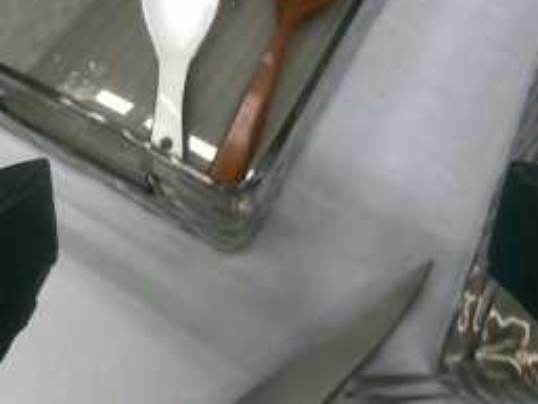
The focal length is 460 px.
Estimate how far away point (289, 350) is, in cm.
17.8
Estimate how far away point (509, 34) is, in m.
0.251
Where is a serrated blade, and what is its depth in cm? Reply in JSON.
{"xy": [308, 382], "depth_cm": 16.6}
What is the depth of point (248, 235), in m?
0.188
